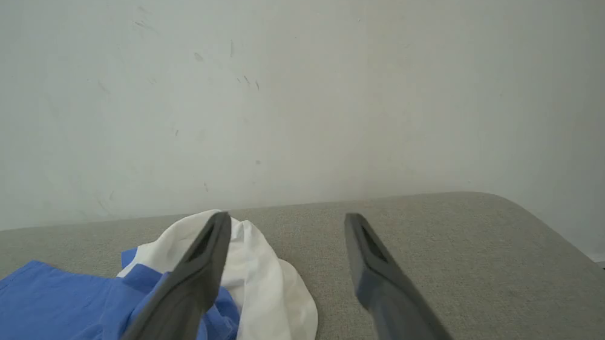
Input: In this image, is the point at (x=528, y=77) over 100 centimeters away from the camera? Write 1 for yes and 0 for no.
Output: 0
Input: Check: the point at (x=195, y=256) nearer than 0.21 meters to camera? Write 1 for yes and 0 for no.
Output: 1
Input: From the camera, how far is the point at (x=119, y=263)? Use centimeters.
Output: About 38.8 centimeters.
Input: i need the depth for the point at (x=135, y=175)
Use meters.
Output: About 0.635 meters.
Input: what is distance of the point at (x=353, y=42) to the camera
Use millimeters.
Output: About 521 millimeters.
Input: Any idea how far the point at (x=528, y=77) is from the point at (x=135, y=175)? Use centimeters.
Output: About 78.4 centimeters.
